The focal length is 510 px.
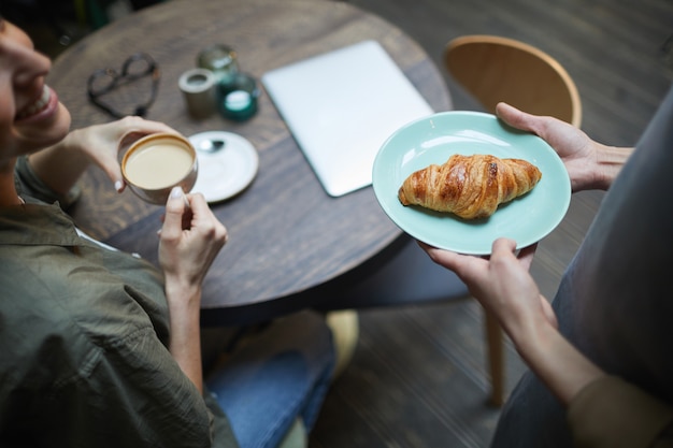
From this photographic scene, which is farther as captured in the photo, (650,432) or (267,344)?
(267,344)

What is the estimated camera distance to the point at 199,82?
127 cm

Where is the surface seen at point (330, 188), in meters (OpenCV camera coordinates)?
(-0.01, -0.08, 1.12)

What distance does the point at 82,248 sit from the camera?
851mm

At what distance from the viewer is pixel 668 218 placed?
1.60 feet

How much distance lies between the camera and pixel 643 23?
8.90 feet

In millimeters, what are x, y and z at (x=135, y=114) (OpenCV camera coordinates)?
(-503, -275, 1284)

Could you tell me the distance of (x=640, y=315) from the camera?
54 centimetres

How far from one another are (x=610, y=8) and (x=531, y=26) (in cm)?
47

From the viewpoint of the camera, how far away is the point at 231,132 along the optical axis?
1.25 meters

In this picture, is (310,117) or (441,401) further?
(441,401)

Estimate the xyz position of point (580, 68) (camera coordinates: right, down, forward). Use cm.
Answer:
(121, -78, 255)

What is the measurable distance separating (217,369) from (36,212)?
0.56m

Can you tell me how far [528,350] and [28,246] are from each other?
28.1 inches

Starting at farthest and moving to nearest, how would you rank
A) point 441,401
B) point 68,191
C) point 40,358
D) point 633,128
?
point 633,128 → point 441,401 → point 68,191 → point 40,358

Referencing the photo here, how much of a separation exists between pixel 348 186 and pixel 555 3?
2400mm

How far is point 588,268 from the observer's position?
63 cm

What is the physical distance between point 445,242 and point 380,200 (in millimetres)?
122

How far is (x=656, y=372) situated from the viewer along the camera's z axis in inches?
21.8

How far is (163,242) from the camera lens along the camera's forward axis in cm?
93

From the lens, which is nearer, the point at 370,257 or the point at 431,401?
the point at 370,257

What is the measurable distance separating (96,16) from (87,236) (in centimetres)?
210

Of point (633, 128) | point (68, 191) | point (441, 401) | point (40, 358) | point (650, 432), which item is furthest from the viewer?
point (633, 128)
